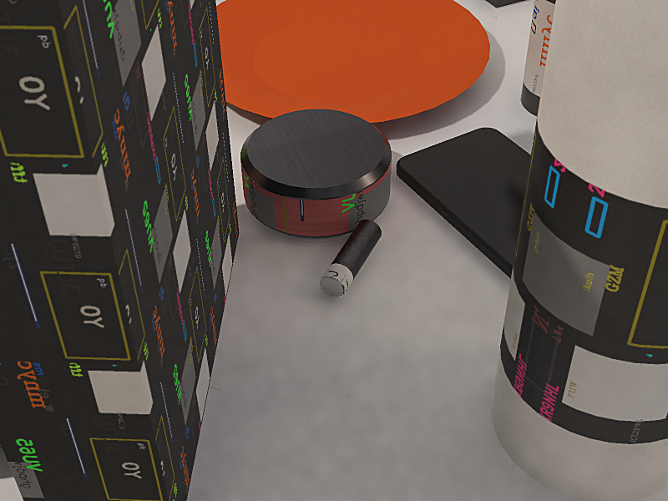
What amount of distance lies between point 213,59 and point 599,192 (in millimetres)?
201

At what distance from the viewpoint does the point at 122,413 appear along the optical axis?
1.038 ft

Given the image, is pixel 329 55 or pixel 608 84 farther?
pixel 329 55

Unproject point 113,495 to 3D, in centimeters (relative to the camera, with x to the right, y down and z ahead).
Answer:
(-8.4, 9.3, 34.9)

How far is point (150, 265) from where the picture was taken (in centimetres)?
31.2

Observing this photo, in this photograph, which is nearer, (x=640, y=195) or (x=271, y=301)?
(x=640, y=195)

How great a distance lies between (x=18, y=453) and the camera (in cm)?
33.5

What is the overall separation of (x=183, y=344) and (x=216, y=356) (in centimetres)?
7.8

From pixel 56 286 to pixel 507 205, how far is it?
303 millimetres

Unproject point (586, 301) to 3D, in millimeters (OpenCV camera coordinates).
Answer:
(87, 18, 318)

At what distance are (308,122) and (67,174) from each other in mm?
296

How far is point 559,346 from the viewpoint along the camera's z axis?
33.9 centimetres

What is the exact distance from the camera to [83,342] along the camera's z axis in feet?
0.962

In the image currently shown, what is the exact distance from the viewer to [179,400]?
36.4 centimetres

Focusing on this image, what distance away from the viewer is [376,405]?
42.2 centimetres

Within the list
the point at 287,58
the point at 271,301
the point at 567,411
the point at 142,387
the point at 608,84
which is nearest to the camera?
the point at 608,84

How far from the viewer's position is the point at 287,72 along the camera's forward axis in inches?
25.11
